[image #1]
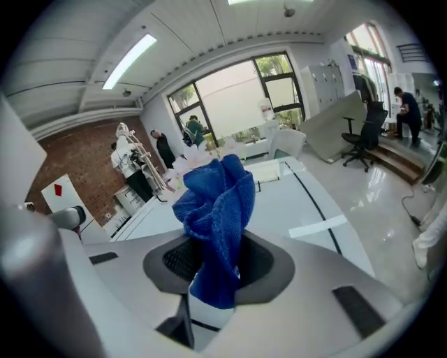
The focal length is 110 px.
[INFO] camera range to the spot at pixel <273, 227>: 0.2 meters
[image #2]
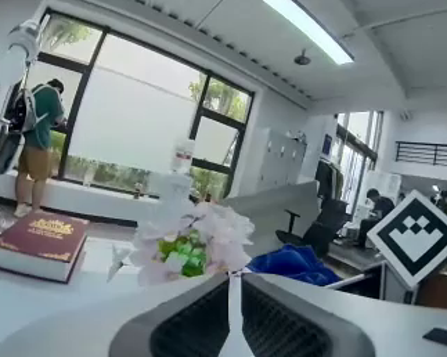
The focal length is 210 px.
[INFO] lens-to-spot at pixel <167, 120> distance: 3.0 meters
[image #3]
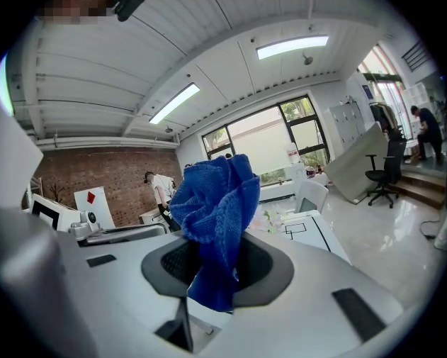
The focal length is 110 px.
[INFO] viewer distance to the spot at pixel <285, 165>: 2.8 meters
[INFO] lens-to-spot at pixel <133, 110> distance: 1.5 meters
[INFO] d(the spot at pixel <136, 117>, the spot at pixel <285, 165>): 3.7 meters
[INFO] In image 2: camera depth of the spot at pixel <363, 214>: 4.6 meters
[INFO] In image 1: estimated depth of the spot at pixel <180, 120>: 2.9 meters
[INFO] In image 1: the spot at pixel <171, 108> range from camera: 2.7 meters
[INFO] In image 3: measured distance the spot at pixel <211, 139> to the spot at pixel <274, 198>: 2.7 meters
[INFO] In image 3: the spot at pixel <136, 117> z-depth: 1.5 meters
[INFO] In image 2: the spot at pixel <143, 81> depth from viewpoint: 2.8 meters
